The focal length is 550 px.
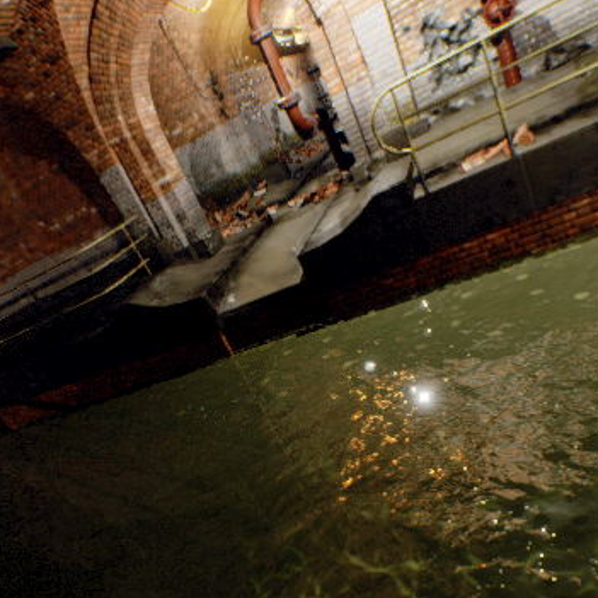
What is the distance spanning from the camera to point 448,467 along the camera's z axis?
8.85 meters

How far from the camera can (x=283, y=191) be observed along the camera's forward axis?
1513cm

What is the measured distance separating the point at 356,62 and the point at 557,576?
785 centimetres

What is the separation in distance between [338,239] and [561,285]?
289 centimetres

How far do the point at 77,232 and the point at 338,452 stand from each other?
22.5 feet

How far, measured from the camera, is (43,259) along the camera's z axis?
11621mm

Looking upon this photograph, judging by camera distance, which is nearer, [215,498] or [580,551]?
[580,551]

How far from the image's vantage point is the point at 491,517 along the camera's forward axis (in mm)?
8176

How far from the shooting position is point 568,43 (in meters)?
8.49

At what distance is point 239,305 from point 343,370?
1966 mm

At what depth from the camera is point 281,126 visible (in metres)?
20.7

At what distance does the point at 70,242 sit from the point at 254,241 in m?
3.87

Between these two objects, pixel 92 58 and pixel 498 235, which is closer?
pixel 498 235

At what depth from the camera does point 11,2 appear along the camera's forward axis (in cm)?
804

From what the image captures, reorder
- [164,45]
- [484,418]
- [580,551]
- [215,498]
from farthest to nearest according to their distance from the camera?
1. [164,45]
2. [215,498]
3. [484,418]
4. [580,551]

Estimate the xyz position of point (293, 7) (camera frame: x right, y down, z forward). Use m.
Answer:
(-0.16, -4.18, 9.04)

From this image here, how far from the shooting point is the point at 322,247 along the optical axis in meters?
7.83

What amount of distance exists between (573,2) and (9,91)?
850 cm

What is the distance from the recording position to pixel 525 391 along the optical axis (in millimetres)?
8159

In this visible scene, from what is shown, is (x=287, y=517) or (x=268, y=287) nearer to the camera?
(x=268, y=287)

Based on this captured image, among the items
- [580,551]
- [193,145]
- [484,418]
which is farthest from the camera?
[193,145]

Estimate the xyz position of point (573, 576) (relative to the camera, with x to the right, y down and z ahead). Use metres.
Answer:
(3.61, 3.70, 7.09)

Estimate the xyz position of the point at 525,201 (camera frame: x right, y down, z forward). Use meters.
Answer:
(2.65, -1.06, 7.16)
